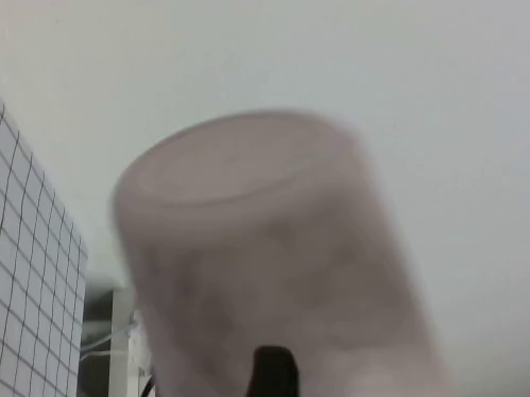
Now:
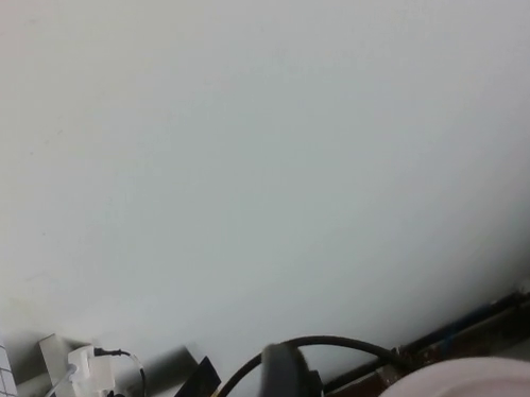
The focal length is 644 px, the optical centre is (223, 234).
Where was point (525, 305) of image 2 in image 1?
out of view
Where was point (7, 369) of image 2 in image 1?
[81, 299]
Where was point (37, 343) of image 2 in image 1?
[112, 290]
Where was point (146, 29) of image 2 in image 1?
[330, 21]
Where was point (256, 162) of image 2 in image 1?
[380, 191]
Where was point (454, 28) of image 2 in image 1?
out of view
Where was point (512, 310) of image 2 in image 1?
out of view
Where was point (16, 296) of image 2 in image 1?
[113, 236]
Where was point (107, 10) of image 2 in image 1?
out of view
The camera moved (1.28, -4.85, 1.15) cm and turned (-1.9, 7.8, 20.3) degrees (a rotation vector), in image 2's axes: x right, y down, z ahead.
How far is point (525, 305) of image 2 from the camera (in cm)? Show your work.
In image 1: out of view, so can't triangulate
Estimated depth ≈ 376.1 cm
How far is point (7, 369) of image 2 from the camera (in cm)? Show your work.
In image 1: (81, 299)
Lens distortion: small
With the camera's turn undone = (81, 299) rotated by (1.9, -7.8, -20.3) degrees = (18, 342)
Parallax in y = 342 - 369 = -27 px
Pixels from centre = 342 - 234 = 108 px
Depth = (focal length * move down - pixels from centre * move ahead) / parallax = (644 * (-4.85) - 108 * 1.15) / (-27) = (-3123.4 - 124.2) / (-27) = -3247.6 / (-27) = 120.3 cm
